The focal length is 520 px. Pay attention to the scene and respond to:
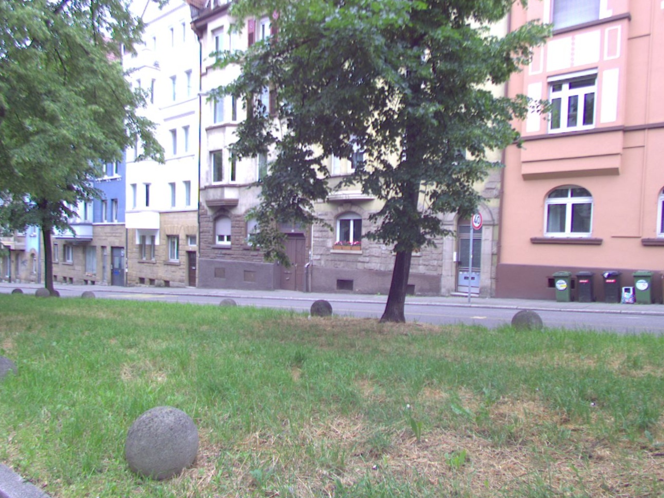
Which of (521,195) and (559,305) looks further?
(521,195)

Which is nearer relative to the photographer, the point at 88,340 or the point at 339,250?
the point at 88,340

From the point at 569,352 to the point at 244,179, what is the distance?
2276 cm

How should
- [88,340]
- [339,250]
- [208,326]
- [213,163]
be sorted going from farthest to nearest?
[213,163], [339,250], [208,326], [88,340]

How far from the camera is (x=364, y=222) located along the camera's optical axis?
22097mm

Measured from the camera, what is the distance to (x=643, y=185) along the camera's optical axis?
51.0ft

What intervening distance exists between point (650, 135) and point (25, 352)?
1660 centimetres

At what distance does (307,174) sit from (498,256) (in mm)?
11919

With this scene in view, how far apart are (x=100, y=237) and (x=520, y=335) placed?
36.6m

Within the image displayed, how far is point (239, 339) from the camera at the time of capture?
7468 millimetres

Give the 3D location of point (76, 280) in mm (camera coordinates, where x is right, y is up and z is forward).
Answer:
(-20556, -2479, 40669)

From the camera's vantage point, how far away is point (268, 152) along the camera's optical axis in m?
8.22

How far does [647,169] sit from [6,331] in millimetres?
17017

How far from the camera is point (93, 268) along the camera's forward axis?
3962cm

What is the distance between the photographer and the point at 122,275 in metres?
36.3

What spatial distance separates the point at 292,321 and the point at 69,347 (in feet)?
13.2

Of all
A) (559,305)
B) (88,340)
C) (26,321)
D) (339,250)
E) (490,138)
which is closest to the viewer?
(490,138)

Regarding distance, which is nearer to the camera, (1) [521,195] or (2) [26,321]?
(2) [26,321]

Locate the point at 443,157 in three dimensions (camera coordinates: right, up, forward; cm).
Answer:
(172, 138, 809)

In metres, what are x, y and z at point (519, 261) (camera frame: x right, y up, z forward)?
(6.38, -0.42, 17.86)

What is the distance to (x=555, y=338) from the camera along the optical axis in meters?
6.96

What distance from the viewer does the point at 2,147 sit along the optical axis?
1086cm

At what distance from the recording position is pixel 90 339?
28.0ft
